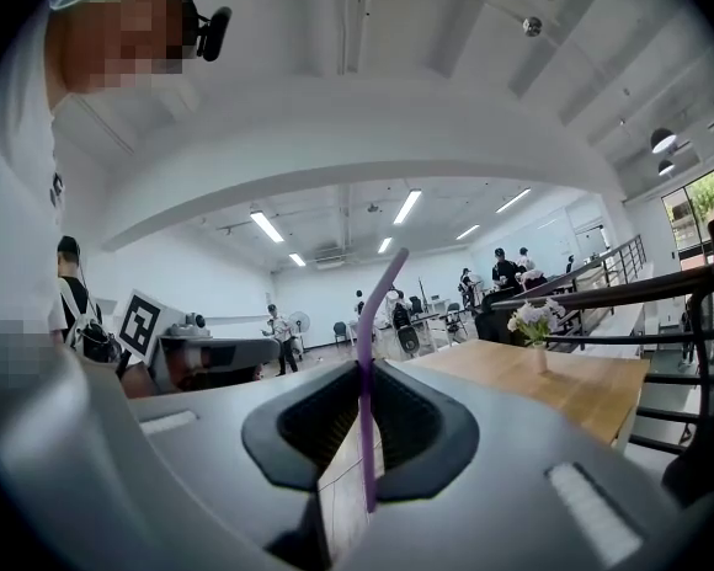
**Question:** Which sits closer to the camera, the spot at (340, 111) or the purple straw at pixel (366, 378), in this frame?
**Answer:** The purple straw at pixel (366, 378) is the nearer one.

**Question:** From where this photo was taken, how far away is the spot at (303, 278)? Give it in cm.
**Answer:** That's 577.8 centimeters.

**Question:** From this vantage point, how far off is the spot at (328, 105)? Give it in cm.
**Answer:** 116.0 centimeters or so.

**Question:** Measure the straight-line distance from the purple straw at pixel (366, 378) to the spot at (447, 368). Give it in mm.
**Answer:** I get 1119 millimeters.

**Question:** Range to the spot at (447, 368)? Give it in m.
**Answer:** About 0.985 meters from the camera.

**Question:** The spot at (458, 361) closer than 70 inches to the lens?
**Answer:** Yes

